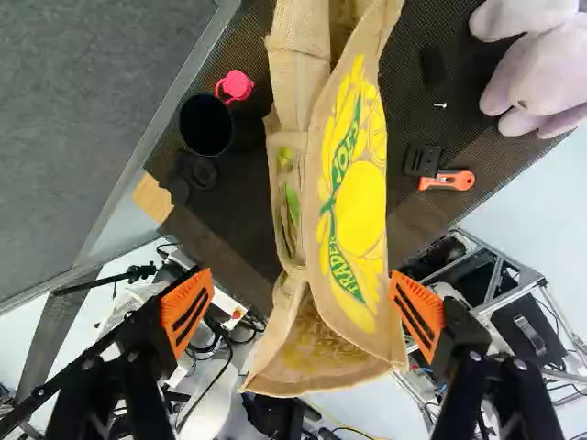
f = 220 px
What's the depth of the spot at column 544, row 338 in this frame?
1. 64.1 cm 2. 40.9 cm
1
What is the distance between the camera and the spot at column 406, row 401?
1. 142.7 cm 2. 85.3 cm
1
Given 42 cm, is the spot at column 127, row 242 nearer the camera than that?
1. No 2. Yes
1
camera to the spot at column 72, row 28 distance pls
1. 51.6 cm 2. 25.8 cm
2
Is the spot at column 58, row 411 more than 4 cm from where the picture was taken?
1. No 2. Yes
2
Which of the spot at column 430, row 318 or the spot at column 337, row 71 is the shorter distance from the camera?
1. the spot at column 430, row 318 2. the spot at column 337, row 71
1
